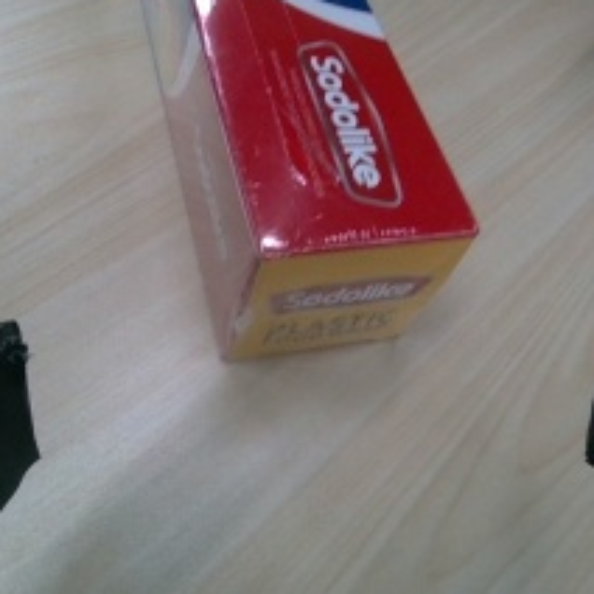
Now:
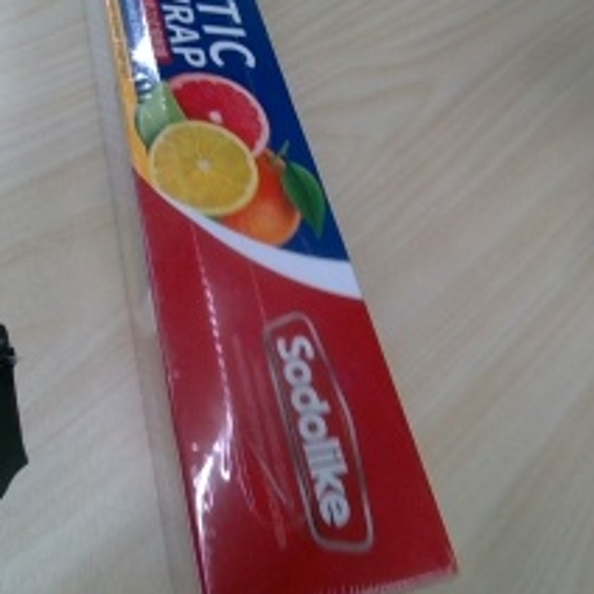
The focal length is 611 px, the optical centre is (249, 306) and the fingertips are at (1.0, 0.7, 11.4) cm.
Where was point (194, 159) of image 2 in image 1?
out of view
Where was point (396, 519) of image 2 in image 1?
[423, 190]
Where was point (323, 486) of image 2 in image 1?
[355, 159]
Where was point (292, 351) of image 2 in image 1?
[324, 66]
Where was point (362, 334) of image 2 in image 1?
[386, 63]
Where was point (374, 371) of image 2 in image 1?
[398, 88]
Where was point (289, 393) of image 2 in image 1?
[322, 94]
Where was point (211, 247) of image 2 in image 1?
out of view
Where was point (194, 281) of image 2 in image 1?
[234, 9]
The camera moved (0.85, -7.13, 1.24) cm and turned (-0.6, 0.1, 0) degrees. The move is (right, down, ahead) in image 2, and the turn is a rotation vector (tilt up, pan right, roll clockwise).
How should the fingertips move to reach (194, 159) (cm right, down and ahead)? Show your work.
Same point in image 1: out of view, so can't triangulate
Estimated depth ≈ 15.7 cm
Right of the camera = (x - centre x) × depth / focal length = (194 - 249) × 15.7 / 611 = -1.4 cm
Down from the camera = (y - centre y) × depth / focal length = (159 - 306) × 15.7 / 611 = -3.8 cm
Offset = (right, down, depth) - fingertips = (-1.4, -3.8, 15.7) - (1.0, 0.7, 11.4) = (-2.4, -4.5, 4.3) cm
If I closed now, would that point be between the fingertips? no
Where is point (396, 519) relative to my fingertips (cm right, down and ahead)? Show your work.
Same point in image 1: (423, 190)
Lens distortion: small
Without the rotation = (423, 190) rotated by (0.6, -0.1, 0) degrees = (422, 183)
Parallax in y = 183 - 519 = -336 px
Pixels from centre = 183 - 306 = -123 px
Depth = (focal length × move down - pixels from centre × move ahead) / parallax = (611 × (-7.13) - (-123) × 1.24) / (-336) = (-4356.43 - (-152.52)) / (-336) = -4203.91 / (-336) = 12.5 cm
Right of the camera = (x - centre x) × depth / focal length = (396 - 249) × 12.5 / 611 = 3.0 cm
Down from the camera = (y - centre y) × depth / focal length = (519 - 306) × 12.5 / 611 = 4.4 cm
Offset = (right, down, depth) - fingertips = (3.0, 4.4, 12.5) - (1.0, 0.7, 11.4) = (2.0, 3.7, 1.1) cm
If I closed now, would that point be between the fingertips? no
